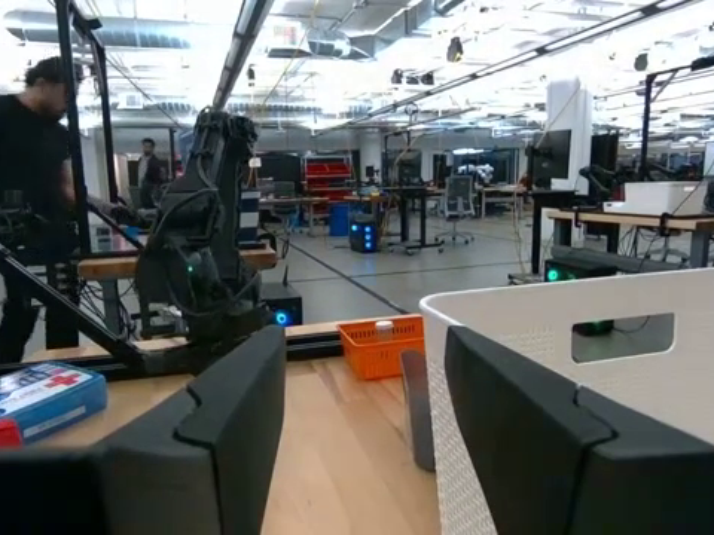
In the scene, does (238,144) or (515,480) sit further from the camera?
(238,144)

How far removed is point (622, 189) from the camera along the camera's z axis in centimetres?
348.2

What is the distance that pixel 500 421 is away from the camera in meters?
0.083

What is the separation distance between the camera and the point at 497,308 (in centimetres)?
28.3

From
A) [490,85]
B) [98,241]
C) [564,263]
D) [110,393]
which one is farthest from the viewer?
[490,85]

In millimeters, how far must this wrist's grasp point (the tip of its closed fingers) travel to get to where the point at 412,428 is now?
412

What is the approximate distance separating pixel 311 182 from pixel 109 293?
4.486m

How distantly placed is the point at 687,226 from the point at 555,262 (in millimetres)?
925

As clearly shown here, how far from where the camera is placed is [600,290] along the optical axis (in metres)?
0.297

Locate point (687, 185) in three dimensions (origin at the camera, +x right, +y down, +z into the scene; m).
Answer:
(2.070, -0.519, 3.132)

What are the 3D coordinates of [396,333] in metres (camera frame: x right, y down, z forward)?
(0.061, 0.103, 0.765)

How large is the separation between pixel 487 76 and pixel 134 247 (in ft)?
16.541

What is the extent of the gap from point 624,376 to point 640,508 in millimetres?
290

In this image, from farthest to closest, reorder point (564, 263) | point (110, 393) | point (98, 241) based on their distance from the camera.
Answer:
point (564, 263), point (98, 241), point (110, 393)

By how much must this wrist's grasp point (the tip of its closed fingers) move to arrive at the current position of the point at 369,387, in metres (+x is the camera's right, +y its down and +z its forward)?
(0.013, 0.148, 0.564)

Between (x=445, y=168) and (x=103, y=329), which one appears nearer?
(x=103, y=329)

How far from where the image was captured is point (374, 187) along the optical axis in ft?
20.718

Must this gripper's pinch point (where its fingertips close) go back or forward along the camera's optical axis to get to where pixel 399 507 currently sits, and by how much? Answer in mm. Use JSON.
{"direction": "forward", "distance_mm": 314}

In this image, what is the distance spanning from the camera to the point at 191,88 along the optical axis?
517.6 cm

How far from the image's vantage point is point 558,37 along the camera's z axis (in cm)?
549.1

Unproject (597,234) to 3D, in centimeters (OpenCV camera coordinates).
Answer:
(184.7, -26.0, 382.8)

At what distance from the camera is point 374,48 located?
5.647m

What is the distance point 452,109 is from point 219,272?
5.974 meters

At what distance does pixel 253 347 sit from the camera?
0.303ft

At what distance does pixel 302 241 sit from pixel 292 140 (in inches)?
55.12

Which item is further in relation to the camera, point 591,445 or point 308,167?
point 308,167

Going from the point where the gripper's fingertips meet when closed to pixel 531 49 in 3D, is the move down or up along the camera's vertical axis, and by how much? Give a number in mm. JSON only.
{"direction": "up", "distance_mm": 2520}
